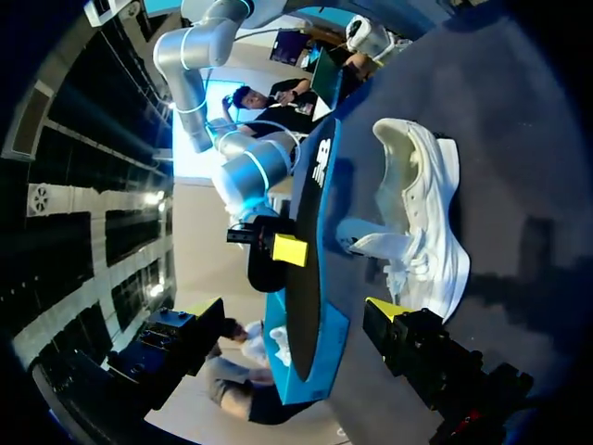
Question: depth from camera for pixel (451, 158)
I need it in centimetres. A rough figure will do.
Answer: 19

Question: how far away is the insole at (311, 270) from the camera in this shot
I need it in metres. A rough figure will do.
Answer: 0.16

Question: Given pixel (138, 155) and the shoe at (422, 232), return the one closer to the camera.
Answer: shoe at (422, 232)

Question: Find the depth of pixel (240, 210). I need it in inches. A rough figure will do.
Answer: 16

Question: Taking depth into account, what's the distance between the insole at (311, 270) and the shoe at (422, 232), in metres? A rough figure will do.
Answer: 0.12

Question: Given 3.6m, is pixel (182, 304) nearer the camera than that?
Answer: Yep

